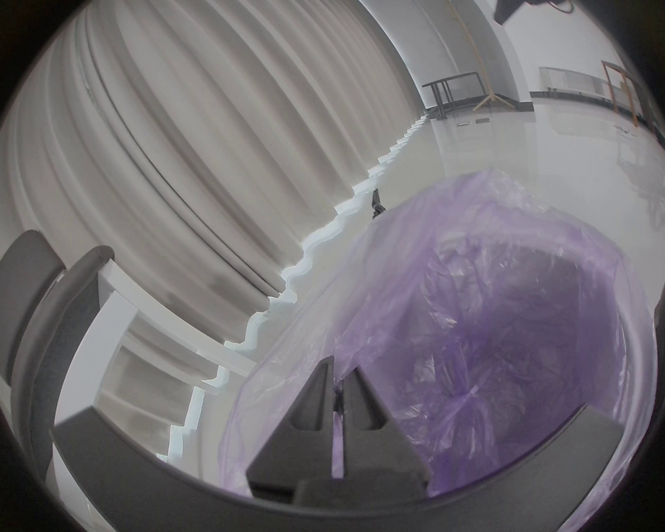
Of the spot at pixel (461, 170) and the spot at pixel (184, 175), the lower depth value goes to the spot at pixel (184, 175).
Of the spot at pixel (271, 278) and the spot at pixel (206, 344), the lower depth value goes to the spot at pixel (206, 344).
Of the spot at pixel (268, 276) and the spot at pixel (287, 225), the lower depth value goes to the spot at pixel (268, 276).
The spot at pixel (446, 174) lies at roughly 26 inches from the camera.
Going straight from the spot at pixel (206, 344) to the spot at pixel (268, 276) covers 15 inches.
